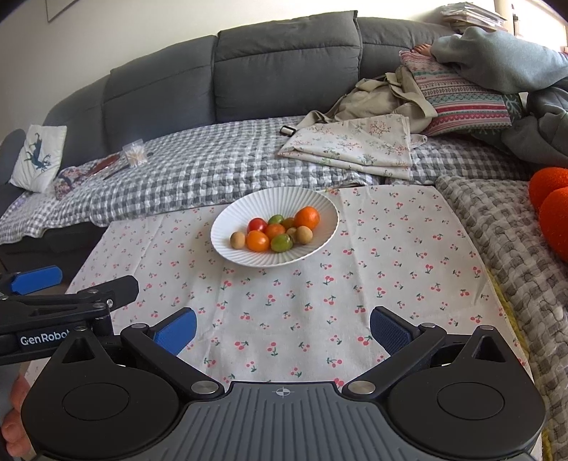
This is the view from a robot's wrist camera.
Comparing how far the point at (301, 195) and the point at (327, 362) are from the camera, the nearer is the point at (327, 362).
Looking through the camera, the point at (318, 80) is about 86.7 cm away.
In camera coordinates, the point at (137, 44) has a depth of 100.5 cm.
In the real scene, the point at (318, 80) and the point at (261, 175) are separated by 54.2 cm, point to point.
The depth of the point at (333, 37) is 81.9 cm.
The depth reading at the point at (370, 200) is 50.5 cm.
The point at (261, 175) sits 58.6 cm from the camera.
